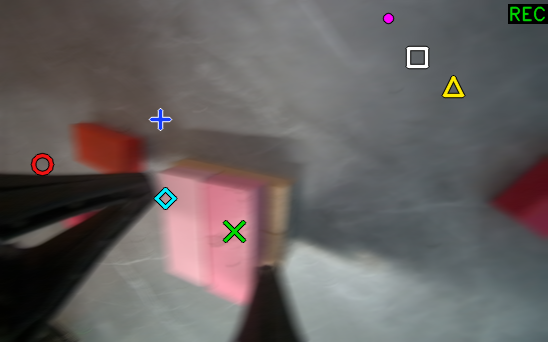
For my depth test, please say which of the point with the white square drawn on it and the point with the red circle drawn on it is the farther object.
point with the red circle drawn on it
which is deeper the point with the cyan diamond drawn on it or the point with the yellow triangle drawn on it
point with the cyan diamond drawn on it
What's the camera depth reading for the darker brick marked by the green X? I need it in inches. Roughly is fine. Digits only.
4
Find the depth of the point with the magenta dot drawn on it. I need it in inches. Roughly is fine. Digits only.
3
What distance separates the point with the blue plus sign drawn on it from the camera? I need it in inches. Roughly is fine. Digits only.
5
